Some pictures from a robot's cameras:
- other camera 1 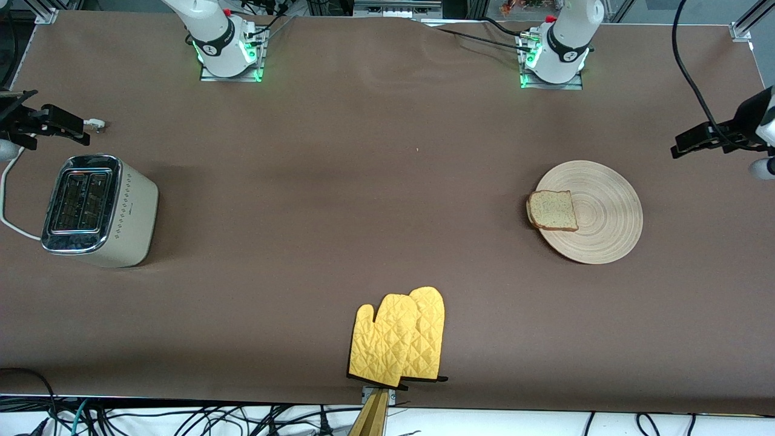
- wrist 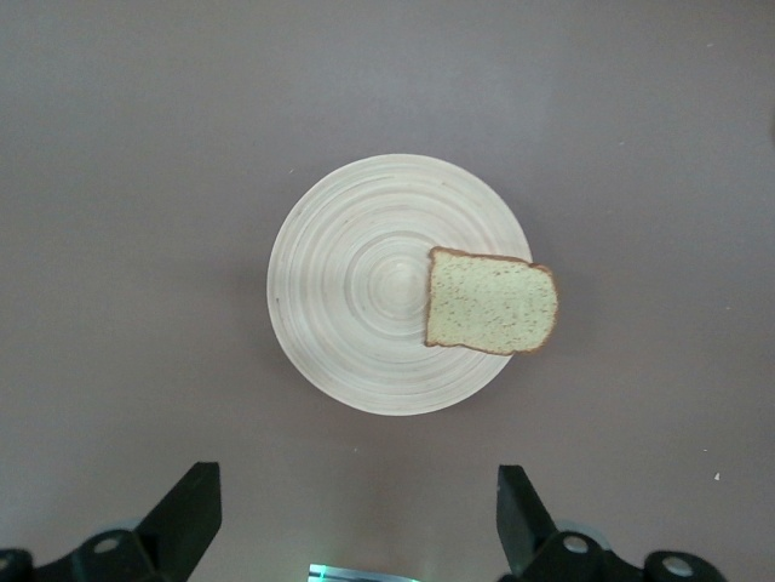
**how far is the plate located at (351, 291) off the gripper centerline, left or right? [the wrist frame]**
left: 37 millimeters

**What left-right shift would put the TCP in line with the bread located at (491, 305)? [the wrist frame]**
right: 120 millimeters

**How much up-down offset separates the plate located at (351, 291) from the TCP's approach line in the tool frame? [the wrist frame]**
up: 34 millimeters

